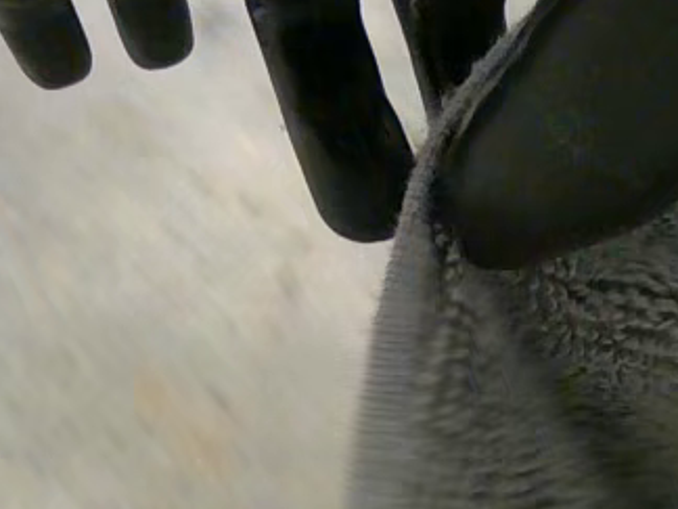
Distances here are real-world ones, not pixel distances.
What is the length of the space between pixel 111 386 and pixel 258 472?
0.136 m

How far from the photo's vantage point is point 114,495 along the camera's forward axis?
1.968 feet

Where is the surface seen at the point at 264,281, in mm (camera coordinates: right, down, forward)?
(-56, 21, 637)

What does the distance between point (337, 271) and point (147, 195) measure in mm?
177

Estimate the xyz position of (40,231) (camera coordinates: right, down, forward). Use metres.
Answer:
(-0.244, -0.018, 0.697)

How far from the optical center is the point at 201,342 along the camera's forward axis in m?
0.629

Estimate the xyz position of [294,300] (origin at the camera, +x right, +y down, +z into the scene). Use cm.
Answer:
(-3.3, 3.5, 62.6)

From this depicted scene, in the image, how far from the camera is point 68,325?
659mm

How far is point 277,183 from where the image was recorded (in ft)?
2.197

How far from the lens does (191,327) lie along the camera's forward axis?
2.085ft

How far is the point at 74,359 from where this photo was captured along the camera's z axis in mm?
647

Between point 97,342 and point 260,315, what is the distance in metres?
0.131

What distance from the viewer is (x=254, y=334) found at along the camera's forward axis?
2.043 ft

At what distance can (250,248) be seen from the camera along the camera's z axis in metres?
0.651

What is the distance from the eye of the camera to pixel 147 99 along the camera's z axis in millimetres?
726
